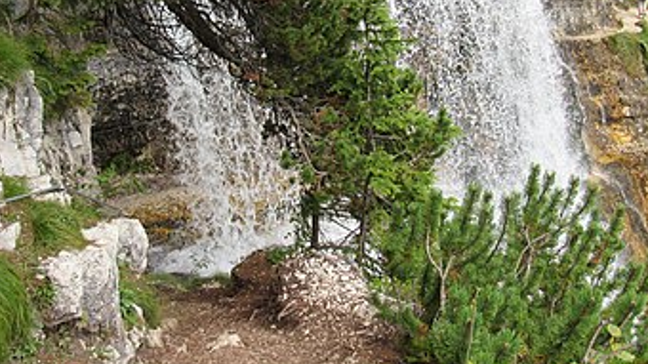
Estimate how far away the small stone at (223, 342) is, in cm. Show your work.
Endpoints: (207, 346), (242, 341)
Real size ≈ 24.7 cm
Size in pixels = √((242 − 207)² + (346 − 341)²) = 35 px
Focal length ≈ 670 px
Distance from the camera = focal length × real size ÷ size in pixels = 670 × 24.7 ÷ 35 = 472.8 cm
